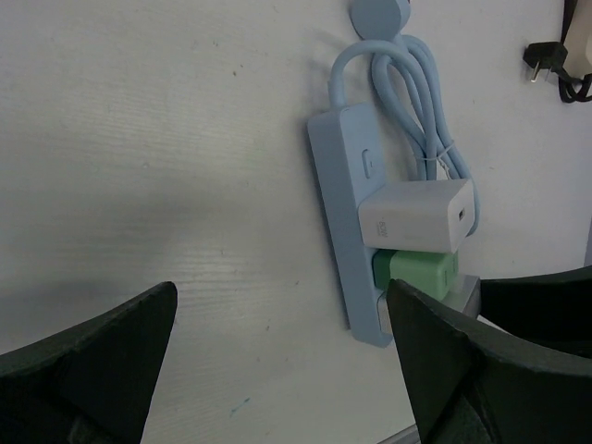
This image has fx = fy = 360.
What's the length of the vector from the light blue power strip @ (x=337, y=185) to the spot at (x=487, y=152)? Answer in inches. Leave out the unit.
9.6
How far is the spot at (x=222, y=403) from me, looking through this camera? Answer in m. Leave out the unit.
0.227
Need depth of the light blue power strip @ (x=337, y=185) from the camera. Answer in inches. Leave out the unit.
9.0
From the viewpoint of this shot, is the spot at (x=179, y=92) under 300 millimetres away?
yes
